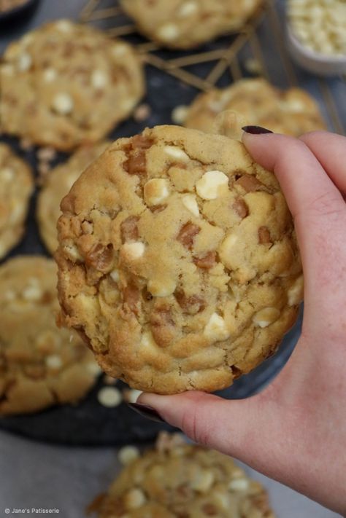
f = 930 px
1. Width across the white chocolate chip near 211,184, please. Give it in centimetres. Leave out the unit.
1.3
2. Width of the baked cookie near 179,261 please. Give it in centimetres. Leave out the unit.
10.3
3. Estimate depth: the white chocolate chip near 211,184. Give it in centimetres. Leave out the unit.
35.6
